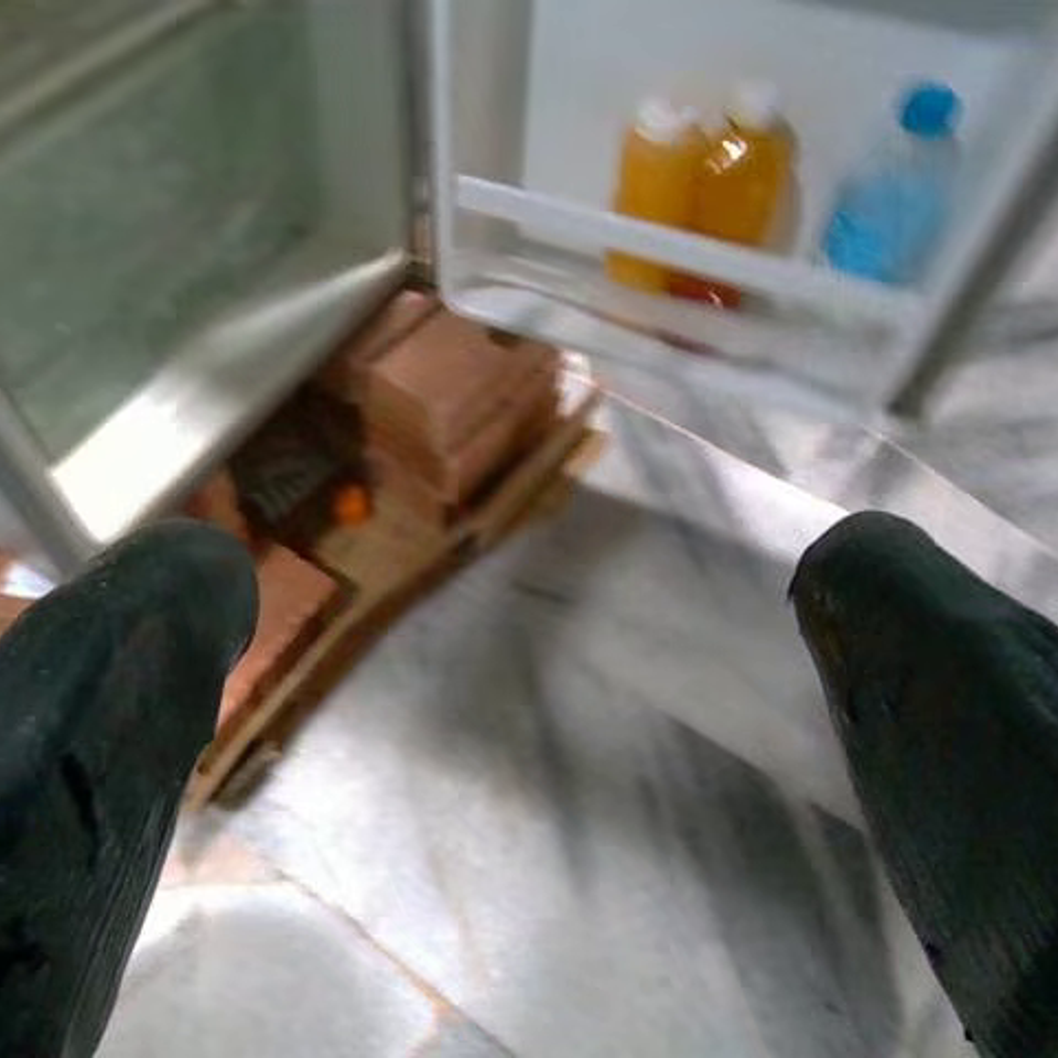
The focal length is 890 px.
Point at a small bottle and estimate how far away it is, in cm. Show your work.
Pixel: (891, 210)
Edges: (870, 278), (934, 85)
Span in the image = √((934 - 870)² + (278 - 85)²) = 203 px
Actual span ≈ 10.9 cm
Distance from the camera = focal length · actual span / span in the image = 890 · 10.9 / 203 = 47.8 cm
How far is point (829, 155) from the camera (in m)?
0.54
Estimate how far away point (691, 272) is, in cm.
58.2
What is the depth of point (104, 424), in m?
0.65
